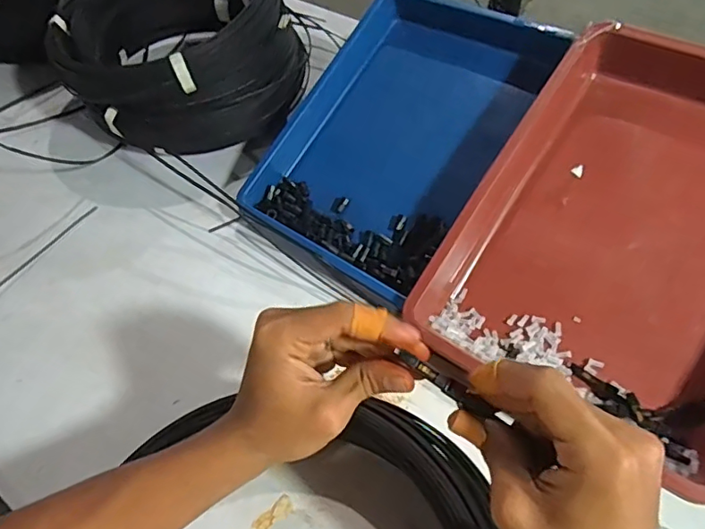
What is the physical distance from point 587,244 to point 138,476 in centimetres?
42.2

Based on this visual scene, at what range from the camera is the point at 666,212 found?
1.629 feet

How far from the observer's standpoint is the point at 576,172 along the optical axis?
52.6 centimetres

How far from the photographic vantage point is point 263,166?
58.3 cm

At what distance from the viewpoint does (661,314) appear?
0.471 m

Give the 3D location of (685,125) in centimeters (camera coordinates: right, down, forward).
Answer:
(30.3, -12.6, 50.7)

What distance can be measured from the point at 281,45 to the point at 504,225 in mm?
350

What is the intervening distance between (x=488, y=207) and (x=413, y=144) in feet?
0.370

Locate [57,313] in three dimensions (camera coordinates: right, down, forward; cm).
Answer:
(-29.4, 4.9, 51.9)

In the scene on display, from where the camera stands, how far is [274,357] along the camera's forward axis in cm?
29.5

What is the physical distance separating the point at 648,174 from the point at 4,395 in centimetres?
62.1

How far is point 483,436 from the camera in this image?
11.28 inches

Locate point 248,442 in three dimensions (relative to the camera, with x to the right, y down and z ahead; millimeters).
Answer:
(-60, 103, 304)

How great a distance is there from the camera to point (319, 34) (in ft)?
2.419

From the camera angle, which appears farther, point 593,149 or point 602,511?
point 593,149

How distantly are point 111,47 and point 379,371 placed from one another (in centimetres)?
62.2

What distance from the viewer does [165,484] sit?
0.304 m

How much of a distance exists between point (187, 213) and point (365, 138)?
21.8 centimetres

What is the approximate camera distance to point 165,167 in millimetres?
659

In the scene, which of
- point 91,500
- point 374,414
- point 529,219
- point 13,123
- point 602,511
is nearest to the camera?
point 602,511

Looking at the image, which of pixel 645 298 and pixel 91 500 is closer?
pixel 91 500

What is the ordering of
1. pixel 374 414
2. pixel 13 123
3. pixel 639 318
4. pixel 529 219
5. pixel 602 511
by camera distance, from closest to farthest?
pixel 602 511 < pixel 374 414 < pixel 639 318 < pixel 529 219 < pixel 13 123
